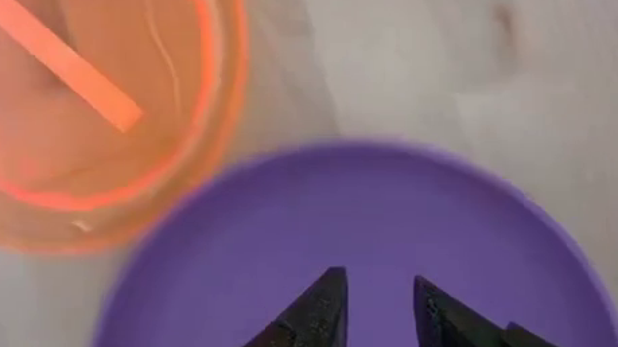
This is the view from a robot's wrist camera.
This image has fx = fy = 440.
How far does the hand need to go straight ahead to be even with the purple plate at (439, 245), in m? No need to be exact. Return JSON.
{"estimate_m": 0.06}

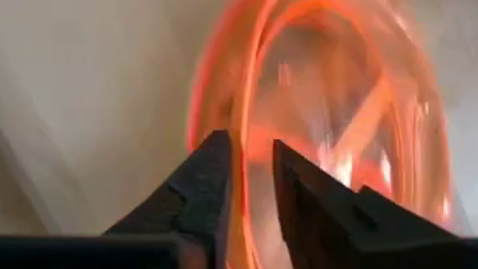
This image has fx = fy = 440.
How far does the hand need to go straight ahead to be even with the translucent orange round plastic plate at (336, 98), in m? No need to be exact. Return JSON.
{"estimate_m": 0.07}

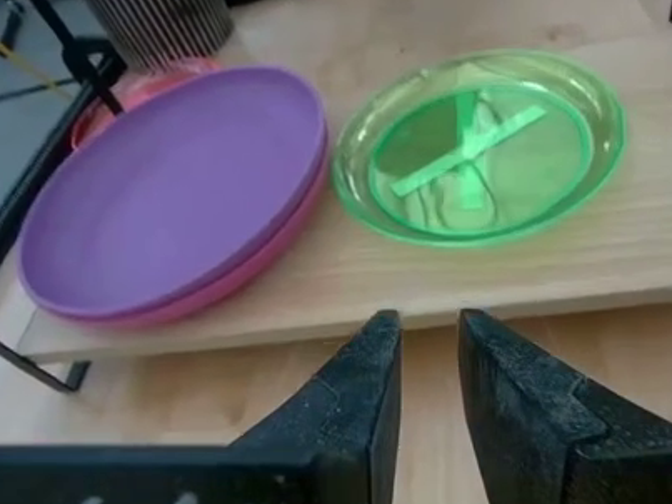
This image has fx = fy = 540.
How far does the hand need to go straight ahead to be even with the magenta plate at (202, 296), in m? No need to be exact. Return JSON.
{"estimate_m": 0.14}

